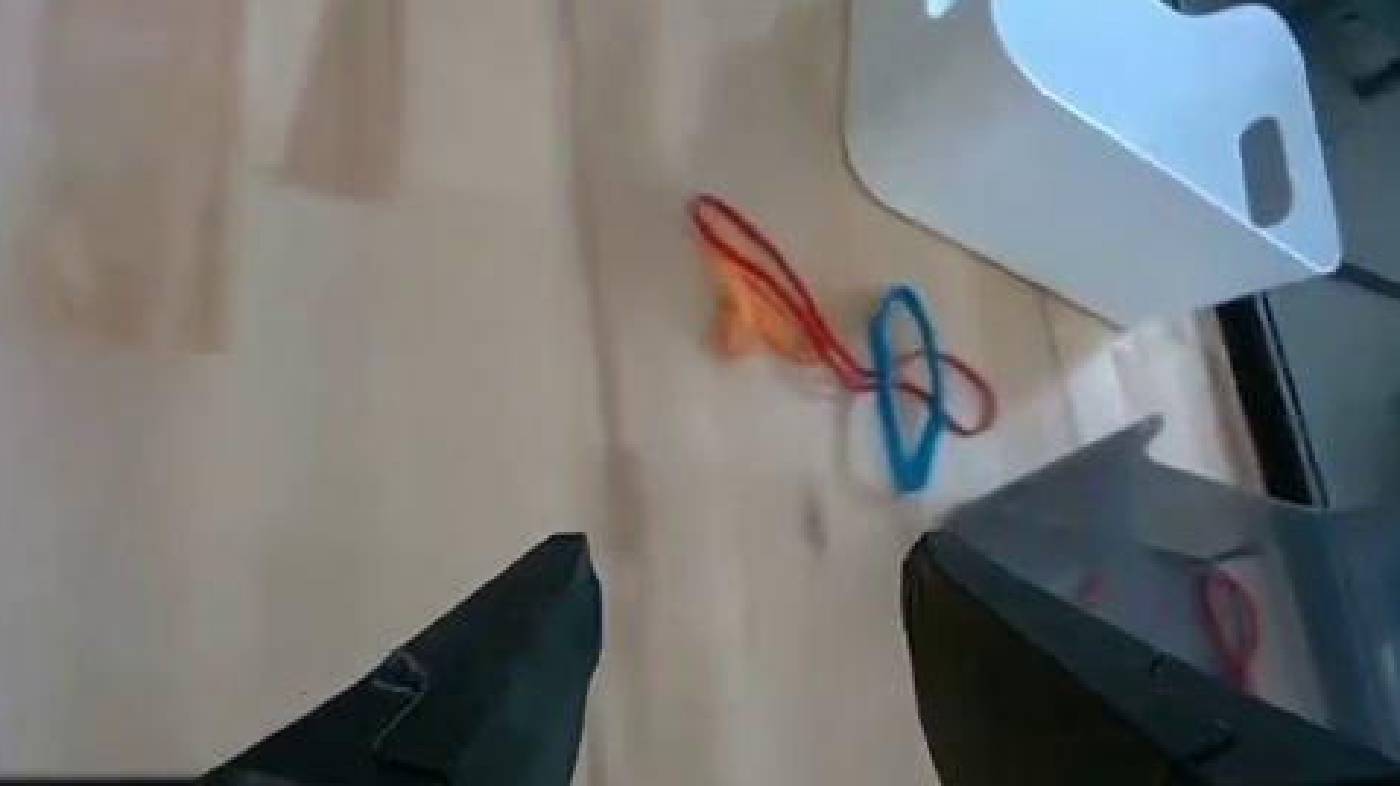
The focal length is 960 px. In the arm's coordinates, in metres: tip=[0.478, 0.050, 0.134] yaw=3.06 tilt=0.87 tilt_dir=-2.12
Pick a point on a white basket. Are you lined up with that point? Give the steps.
White basket: pixel (1079, 124)
Going straight down, the gripper lands at: (441, 697)
Offset right in the picture ≈ 0.168 m
Offset up in the picture ≈ 0.179 m
Picture right, in the arm's axes = (cos(yaw), sin(yaw)) = (cos(3.06), sin(3.06)) = (-0.997, 0.082)
Picture up, in the arm's axes = (-sin(yaw), cos(yaw)) = (-0.082, -0.997)
Move = offset right × picture right + offset up × picture up = 0.168 × (-0.997, 0.082) + 0.179 × (-0.082, -0.997) = (-0.182, -0.165) m
New position = tip + move = (0.478, 0.050) + (-0.182, -0.165) = (0.296, -0.115) m
Length of the move = √((-0.182)² + (-0.165)²) = 0.246 m
Lined up (within 0.02 m)? 0.246 ≥ 0.02, so no
